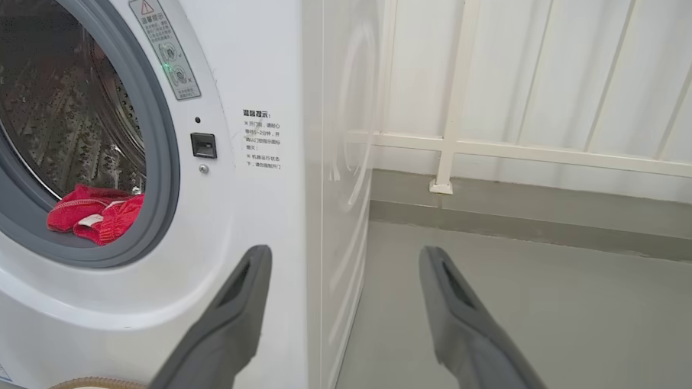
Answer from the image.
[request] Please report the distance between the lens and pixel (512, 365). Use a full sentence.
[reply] The camera sees pixel (512, 365) at a depth of 6.6 centimetres.
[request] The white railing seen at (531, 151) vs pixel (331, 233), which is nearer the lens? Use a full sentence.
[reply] In the depth comparison of the white railing seen at (531, 151) and pixel (331, 233), the closer one is pixel (331, 233).
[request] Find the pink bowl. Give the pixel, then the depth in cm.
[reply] This image doesn't seem to have a pink bowl in it.
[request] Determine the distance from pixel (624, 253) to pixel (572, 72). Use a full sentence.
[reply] The Euclidean distance from pixel (624, 253) to pixel (572, 72) measures 57.9 centimetres.
